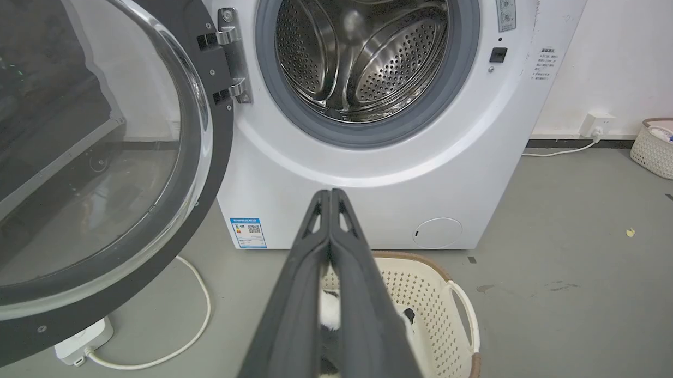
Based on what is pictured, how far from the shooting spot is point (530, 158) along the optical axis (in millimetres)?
1037

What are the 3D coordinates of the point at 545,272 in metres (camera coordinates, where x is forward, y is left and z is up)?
(0.651, -0.517, -0.207)

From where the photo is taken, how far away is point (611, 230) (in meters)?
0.743

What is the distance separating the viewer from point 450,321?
448 mm

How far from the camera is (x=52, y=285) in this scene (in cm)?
23.0

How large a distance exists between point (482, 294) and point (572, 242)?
34.6cm

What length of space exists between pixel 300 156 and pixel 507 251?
598 millimetres

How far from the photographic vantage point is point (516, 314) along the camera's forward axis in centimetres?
57.3

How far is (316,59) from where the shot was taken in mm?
748

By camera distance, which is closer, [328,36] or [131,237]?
[131,237]

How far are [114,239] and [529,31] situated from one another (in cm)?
62.1

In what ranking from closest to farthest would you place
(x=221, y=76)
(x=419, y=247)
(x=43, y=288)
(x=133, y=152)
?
(x=43, y=288) < (x=133, y=152) < (x=221, y=76) < (x=419, y=247)

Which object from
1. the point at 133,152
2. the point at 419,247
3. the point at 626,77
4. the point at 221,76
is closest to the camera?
the point at 133,152

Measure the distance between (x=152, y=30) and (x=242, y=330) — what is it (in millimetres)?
545

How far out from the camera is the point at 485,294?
61.1 centimetres

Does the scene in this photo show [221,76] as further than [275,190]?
No

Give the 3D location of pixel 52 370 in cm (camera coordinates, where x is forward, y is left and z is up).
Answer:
(49.5, 56.2, -36.0)

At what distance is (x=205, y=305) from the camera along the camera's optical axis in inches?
23.47

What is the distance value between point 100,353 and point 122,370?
7.3 cm

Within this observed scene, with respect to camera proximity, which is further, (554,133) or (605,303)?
(554,133)

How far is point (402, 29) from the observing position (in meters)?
0.710

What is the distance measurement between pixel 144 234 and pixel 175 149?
0.109 m

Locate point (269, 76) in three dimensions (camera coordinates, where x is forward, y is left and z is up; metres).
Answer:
(0.427, 0.110, 0.182)
